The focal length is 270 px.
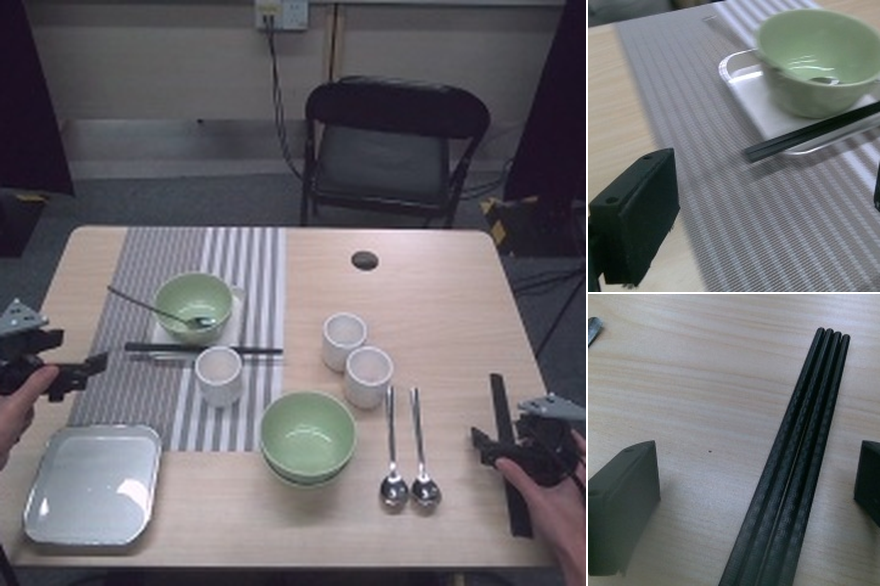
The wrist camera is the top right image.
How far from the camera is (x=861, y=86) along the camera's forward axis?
7.90 inches

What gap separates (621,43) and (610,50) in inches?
0.73

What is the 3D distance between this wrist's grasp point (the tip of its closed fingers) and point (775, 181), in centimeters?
11.5

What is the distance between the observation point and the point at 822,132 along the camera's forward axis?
23.5 centimetres

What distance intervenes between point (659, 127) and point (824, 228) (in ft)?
0.575

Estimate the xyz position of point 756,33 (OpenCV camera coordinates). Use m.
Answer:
(0.020, -0.101, 0.234)

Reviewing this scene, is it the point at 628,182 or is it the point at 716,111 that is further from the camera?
the point at 716,111

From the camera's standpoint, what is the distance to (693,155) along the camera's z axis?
0.789 ft

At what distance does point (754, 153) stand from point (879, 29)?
299 millimetres

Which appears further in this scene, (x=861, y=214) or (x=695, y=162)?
(x=695, y=162)

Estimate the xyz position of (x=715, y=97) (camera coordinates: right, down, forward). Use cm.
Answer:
(-2.0, -5.1, 28.3)

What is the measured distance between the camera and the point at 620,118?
0.269m

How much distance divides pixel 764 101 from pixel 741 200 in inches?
4.51

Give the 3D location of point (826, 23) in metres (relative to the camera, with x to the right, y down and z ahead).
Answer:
(0.096, -0.128, 0.268)

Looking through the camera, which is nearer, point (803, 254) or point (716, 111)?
point (803, 254)

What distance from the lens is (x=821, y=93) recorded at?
0.202 meters

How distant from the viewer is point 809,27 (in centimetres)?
27.2

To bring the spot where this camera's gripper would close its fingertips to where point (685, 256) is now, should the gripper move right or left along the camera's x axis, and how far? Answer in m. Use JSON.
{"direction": "left", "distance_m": 0.051}

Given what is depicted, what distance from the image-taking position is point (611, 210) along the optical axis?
0.063 metres

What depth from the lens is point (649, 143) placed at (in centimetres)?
25.0

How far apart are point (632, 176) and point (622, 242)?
0.019m

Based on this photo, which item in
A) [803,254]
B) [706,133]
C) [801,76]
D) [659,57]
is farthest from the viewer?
[659,57]

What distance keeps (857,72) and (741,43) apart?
15.5 centimetres

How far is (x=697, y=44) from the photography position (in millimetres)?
345

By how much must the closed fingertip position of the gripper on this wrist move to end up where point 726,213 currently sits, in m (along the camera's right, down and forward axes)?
(-0.023, 0.045, 0.095)

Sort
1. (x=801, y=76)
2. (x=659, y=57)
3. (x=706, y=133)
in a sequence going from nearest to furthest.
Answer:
(x=706, y=133)
(x=801, y=76)
(x=659, y=57)

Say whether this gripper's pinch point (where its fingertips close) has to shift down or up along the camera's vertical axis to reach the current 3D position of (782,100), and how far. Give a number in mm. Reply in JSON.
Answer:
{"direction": "up", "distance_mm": 49}
